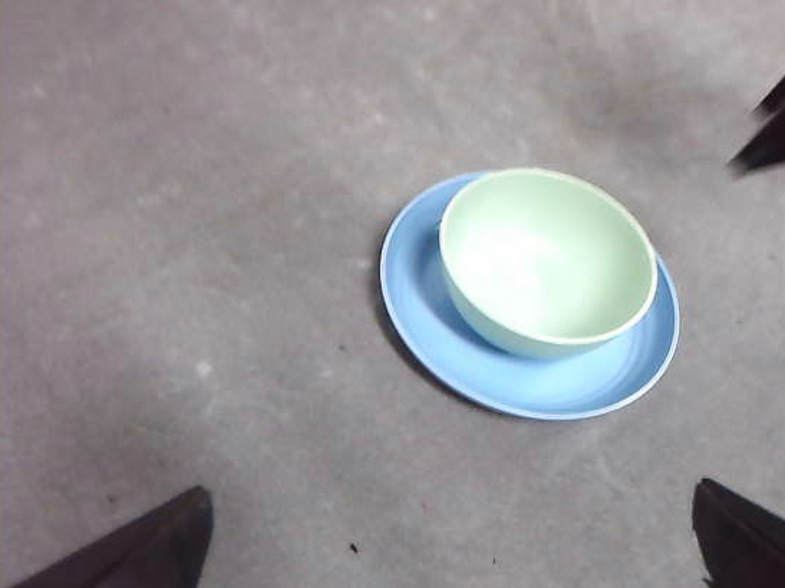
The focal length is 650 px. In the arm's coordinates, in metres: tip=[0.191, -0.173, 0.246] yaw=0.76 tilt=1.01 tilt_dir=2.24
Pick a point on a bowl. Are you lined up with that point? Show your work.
Bowl: at (547, 258)
Where the gripper would land if it went straight down: below the picture
Error right in the picture ≈ 0.095 m
Error up in the picture ≈ 0.278 m
Picture right, in the arm's axes = (cos(yaw), sin(yaw)) = (cos(0.76), sin(0.76)) = (0.725, 0.689)
Picture up, in the arm's axes = (-sin(yaw), cos(yaw)) = (-0.689, 0.725)
Move = error right × picture right + error up × picture up = 0.095 × (0.725, 0.689) + 0.278 × (-0.689, 0.725) = (-0.123, 0.267) m
Goal = tip + move = (0.191, -0.173) + (-0.123, 0.267) = (0.068, 0.094) m
Length of the move = √((-0.123)² + 0.267²) = 0.294 m
Lined up (within 0.02 m)? 0.294 ≥ 0.02, so no
